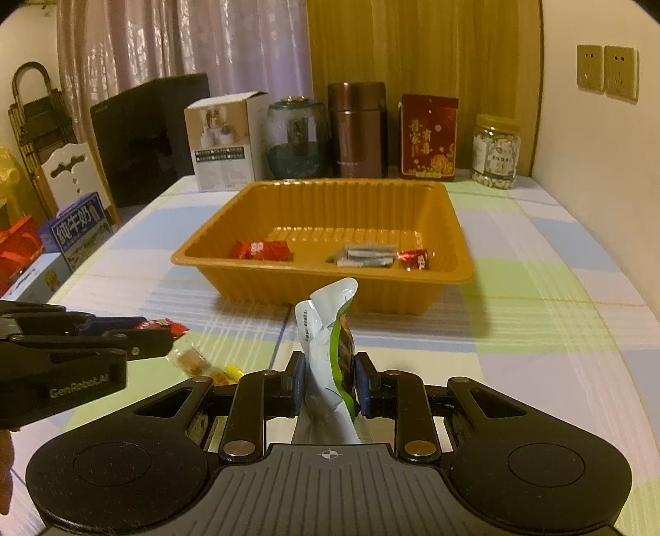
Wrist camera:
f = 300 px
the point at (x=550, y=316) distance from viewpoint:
0.26 metres.
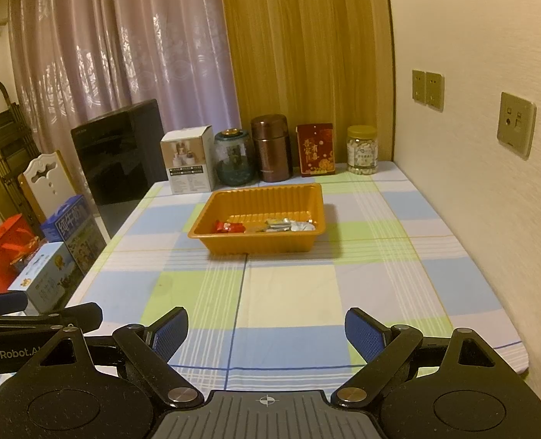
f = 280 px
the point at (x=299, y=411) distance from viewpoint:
0.05 metres.
